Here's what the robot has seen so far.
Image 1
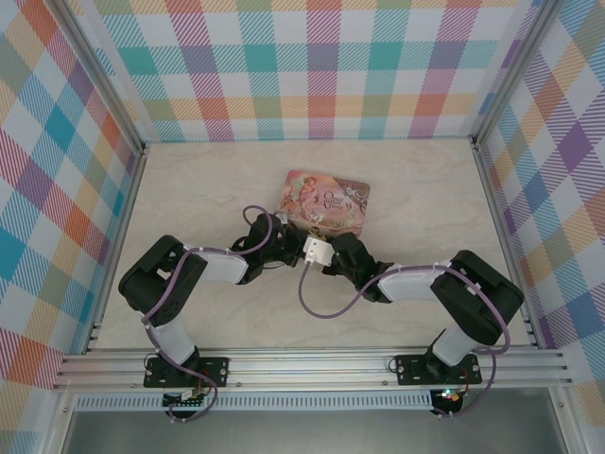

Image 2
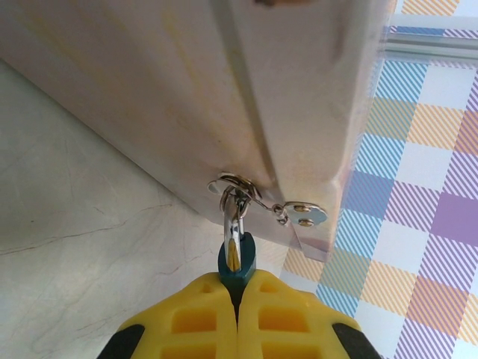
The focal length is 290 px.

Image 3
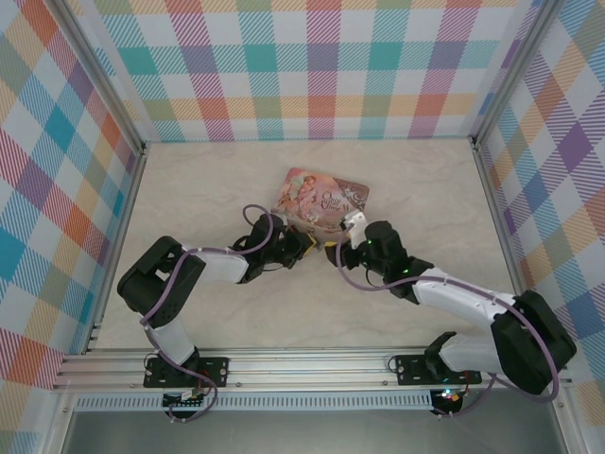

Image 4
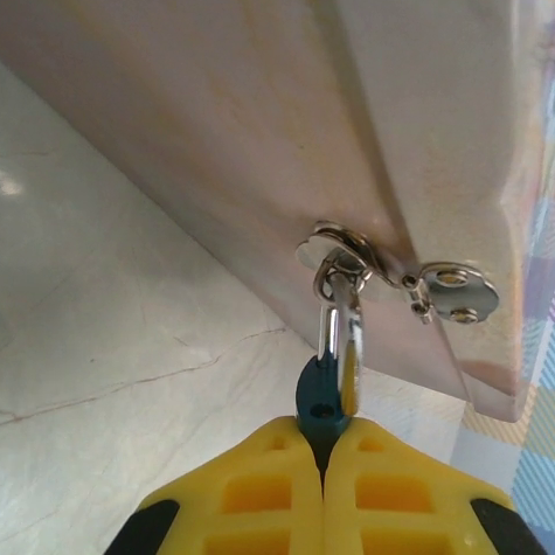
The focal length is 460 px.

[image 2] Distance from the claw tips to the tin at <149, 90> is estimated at 65 millimeters.
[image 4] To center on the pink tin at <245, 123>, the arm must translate left.
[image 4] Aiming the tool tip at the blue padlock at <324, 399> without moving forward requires 0 millimeters right and 15 millimeters up.
